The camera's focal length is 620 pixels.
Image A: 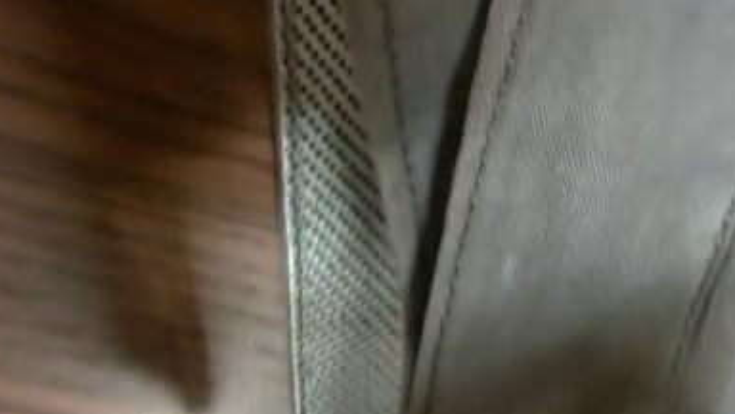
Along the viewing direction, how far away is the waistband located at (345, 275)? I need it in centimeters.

10 cm

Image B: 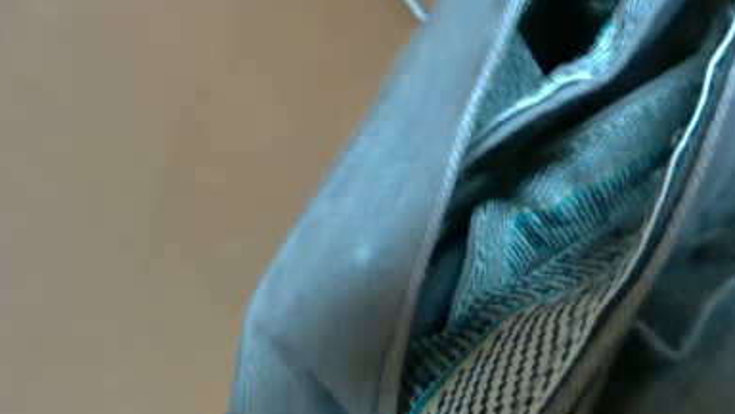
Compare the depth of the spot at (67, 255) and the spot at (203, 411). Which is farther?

the spot at (203, 411)

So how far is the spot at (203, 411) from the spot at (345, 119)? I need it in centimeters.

18 cm

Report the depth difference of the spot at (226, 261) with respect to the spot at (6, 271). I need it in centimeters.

8 cm

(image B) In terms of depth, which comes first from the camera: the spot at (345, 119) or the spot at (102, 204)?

the spot at (102, 204)

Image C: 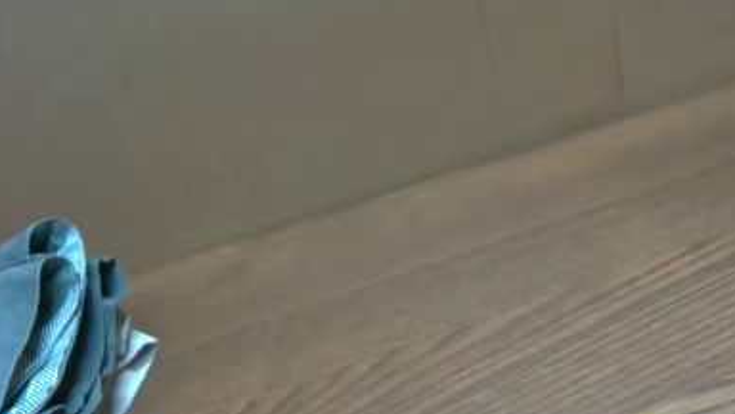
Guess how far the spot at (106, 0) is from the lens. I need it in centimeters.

54 cm

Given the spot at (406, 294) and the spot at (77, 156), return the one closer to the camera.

the spot at (406, 294)

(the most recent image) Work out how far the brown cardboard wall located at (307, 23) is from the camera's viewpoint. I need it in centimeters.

57 cm

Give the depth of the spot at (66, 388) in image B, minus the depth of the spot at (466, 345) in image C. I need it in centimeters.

-12 cm

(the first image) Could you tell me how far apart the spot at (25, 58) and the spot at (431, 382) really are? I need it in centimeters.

8 cm

